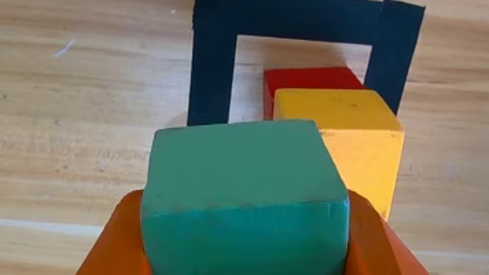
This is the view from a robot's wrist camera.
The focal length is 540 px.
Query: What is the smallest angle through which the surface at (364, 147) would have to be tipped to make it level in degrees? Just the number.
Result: 1
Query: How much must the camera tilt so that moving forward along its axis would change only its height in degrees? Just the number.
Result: 24
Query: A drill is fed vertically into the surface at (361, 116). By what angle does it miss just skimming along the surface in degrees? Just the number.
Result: 3
